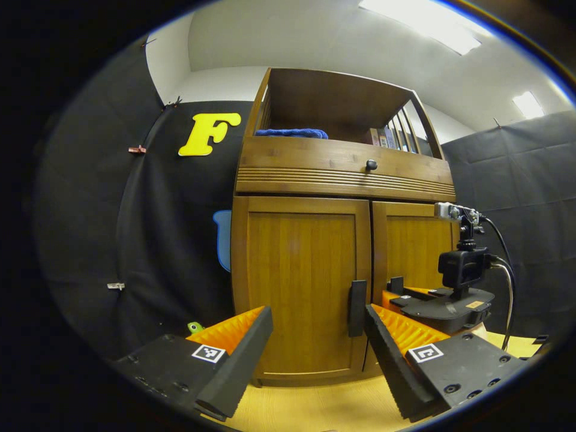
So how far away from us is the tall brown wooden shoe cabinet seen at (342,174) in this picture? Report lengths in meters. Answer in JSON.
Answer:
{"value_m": 0.386}
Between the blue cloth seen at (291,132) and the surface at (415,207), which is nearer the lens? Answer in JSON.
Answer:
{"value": "surface at (415,207)"}
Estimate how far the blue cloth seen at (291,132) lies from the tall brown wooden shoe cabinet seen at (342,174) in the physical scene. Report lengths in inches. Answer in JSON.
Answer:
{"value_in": 7.6}
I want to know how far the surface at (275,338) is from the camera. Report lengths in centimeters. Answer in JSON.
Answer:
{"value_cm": 32.5}
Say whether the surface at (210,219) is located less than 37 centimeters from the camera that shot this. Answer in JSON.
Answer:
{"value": false}
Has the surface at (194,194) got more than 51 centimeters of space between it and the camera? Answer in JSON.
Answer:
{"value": true}
